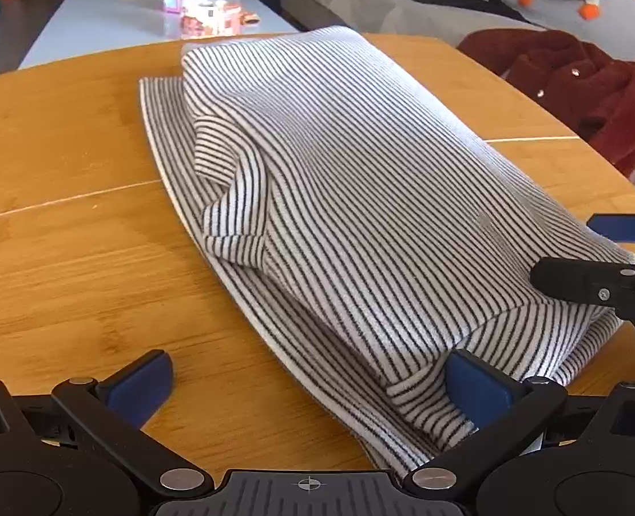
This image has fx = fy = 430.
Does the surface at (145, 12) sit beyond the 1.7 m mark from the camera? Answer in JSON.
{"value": false}
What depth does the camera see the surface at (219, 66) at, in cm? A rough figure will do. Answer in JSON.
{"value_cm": 26}
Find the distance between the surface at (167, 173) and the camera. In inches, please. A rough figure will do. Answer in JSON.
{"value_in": 9}
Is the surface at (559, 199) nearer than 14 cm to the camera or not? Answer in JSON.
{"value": false}
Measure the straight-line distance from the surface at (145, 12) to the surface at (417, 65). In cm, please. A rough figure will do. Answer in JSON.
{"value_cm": 82}
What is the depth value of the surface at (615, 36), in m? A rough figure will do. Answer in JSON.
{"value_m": 1.04}
